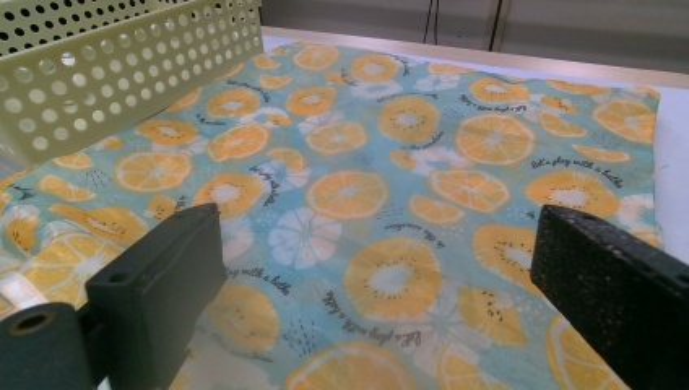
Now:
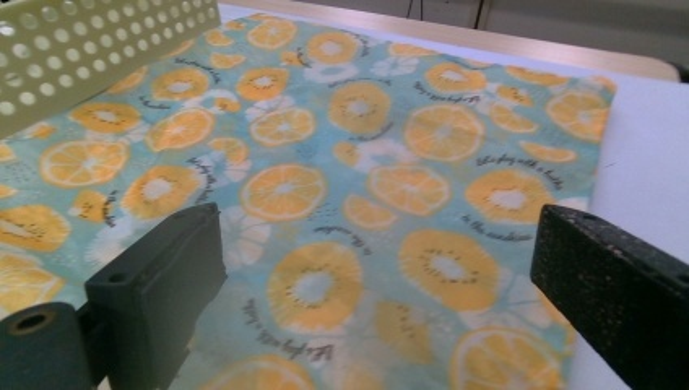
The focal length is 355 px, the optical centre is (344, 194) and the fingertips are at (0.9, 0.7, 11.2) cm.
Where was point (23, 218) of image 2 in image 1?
[105, 218]
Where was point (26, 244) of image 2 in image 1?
[114, 238]
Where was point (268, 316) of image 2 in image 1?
[350, 306]
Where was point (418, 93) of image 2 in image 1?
[465, 105]
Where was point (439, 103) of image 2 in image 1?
[487, 113]
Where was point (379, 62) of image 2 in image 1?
[421, 80]
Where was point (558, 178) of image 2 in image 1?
[617, 177]
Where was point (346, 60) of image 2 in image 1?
[389, 79]
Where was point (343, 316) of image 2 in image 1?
[426, 303]
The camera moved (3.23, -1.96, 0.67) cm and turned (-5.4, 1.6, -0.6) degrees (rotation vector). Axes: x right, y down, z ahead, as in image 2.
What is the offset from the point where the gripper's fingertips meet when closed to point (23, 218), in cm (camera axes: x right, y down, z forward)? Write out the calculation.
Match in image 1: (105, 218)
Lens distortion: small
Without the rotation = (105, 218) rotated by (5.4, -1.6, 0.6) degrees = (91, 182)
Disparity in x = 91 − 23 = 68 px
Pixels from centre = 91 − 344 = -253 px
Depth = (focal length × move right − pixels from centre × move ahead) ÷ disparity = (355 × 3.23 − (-253) × 0.67) ÷ 68 = (1146.65 − (-169.51)) ÷ 68 = 1316.16 ÷ 68 = 19.4 cm
Right of the camera ≈ -17.7 cm
Down from the camera ≈ 1.3 cm
Offset = (right, down, depth) − fingertips = (-17.7, 1.3, 19.4) − (0.9, 0.7, 11.2) = (-18.6, 0.6, 8.2) cm
If I closed now, would that point be between the fingertips? no
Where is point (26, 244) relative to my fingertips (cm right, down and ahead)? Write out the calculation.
Match in image 1: (114, 238)
Lens distortion: small
Without the rotation = (114, 238) rotated by (5.4, -1.6, 0.6) degrees = (101, 202)
Disparity in x = 101 − 26 = 75 px
Pixels from centre = 101 − 344 = -243 px
Depth = (focal length × move right − pixels from centre × move ahead) ÷ disparity = (355 × 3.23 − (-243) × 0.67) ÷ 75 = (1146.65 − (-162.81)) ÷ 75 = 1309.46 ÷ 75 = 17.5 cm
Right of the camera = (x − centre x) × depth ÷ focal length = (26 − 344) × 17.5 ÷ 355 = -15.7 cm
Down from the camera = (y − centre y) × depth ÷ focal length = (244 − 194) × 17.5 ÷ 355 = 2.5 cm
Offset = (right, down, depth) − fingertips = (-15.7, 2.5, 17.5) − (0.9, 0.7, 11.2) = (-16.6, 1.8, 6.3) cm
If I closed now, would that point be between the fingertips? no
